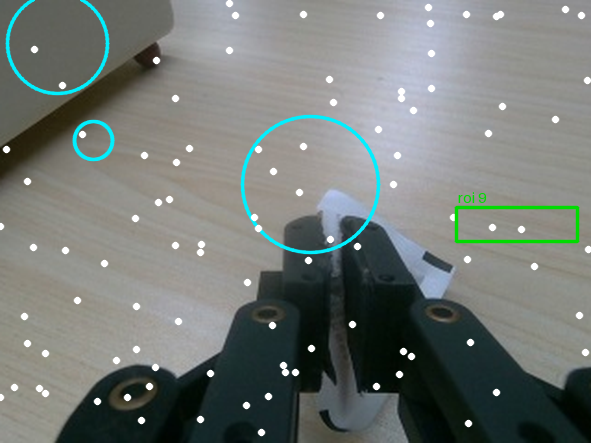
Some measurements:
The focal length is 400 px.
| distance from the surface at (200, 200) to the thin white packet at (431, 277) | 0.099 m |
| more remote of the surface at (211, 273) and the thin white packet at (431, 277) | the surface at (211, 273) |
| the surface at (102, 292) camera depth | 0.142 m |
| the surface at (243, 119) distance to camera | 0.210 m |
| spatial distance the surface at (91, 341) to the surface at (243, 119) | 0.129 m |
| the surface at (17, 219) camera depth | 0.165 m |
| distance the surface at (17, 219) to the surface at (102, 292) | 0.059 m |
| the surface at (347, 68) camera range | 0.243 m |
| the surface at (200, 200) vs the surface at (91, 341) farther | the surface at (200, 200) |
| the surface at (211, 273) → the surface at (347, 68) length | 0.160 m |
